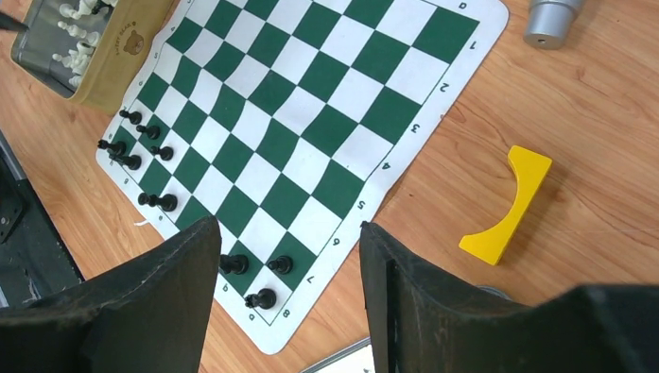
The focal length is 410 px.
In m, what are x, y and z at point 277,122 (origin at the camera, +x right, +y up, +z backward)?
(-0.048, 0.059, -0.371)

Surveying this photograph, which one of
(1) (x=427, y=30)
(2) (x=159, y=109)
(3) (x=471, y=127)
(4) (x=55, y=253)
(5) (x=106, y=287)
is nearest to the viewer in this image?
(5) (x=106, y=287)

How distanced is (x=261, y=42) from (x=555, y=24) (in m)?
0.250

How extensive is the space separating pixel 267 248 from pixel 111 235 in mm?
213

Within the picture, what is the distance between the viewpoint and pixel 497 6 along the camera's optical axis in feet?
1.000

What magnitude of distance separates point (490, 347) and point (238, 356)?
13.62 inches

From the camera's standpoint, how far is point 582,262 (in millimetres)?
263

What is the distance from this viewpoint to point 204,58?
42.0cm

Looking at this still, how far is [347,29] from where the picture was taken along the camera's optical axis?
1.165 ft

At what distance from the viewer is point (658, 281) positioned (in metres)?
0.247

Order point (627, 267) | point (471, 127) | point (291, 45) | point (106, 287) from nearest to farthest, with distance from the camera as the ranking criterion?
point (106, 287) → point (627, 267) → point (471, 127) → point (291, 45)

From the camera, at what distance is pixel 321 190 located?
0.342 metres

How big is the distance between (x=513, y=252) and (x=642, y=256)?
0.224 ft

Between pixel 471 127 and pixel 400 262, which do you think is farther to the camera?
pixel 471 127

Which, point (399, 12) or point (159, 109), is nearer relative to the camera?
point (399, 12)

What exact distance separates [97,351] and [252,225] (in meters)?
0.308

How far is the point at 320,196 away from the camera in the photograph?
342mm

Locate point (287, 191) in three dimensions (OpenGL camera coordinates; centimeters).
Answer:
(-3.7, -0.4, -35.6)

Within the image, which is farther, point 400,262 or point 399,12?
point 399,12

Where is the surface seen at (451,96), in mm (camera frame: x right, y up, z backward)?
(91, 68, -309)

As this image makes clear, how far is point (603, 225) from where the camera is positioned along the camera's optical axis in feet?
0.856

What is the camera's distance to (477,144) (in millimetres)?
298

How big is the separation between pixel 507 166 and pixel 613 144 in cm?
6.2
